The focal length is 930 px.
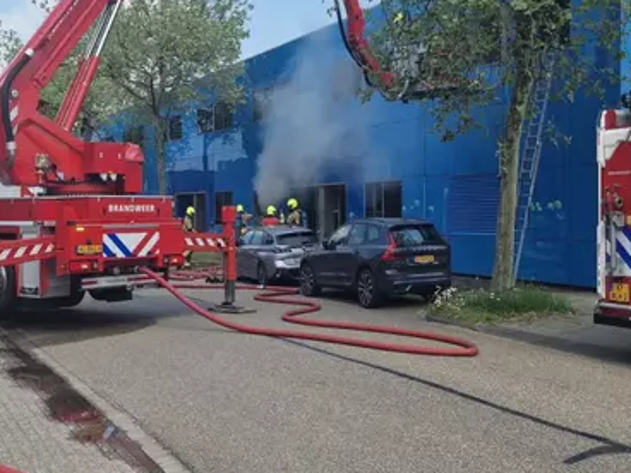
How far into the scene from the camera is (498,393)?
8.64 m

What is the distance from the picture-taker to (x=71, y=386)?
30.5ft

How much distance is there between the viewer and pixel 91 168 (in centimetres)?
1422

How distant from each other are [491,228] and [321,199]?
7.80 meters

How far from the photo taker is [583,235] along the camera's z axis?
17.7 metres

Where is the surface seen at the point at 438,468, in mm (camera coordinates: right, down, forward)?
(802, 1517, 6144)

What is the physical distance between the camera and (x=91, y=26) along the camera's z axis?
1418 cm

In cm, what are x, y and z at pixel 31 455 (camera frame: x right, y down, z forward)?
(-199, 153, 660)

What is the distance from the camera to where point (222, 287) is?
20151 millimetres

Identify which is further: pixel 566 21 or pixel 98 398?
pixel 566 21

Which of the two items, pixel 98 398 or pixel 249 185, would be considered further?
pixel 249 185

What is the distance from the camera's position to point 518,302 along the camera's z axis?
1394cm

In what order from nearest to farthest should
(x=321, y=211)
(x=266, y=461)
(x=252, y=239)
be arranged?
(x=266, y=461) → (x=252, y=239) → (x=321, y=211)

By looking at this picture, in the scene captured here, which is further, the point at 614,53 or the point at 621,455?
the point at 614,53

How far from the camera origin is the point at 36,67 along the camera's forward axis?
13468 mm

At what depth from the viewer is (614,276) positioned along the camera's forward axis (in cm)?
1061

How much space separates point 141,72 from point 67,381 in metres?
21.0

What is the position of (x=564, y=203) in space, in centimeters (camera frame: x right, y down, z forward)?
(488, -66, 1816)

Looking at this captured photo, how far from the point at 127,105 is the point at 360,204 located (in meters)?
10.3

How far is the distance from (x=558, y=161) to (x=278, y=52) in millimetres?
13344

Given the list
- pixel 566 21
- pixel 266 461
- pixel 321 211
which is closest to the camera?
pixel 266 461

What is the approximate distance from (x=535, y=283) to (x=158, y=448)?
13.3m

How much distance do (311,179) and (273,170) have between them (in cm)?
229
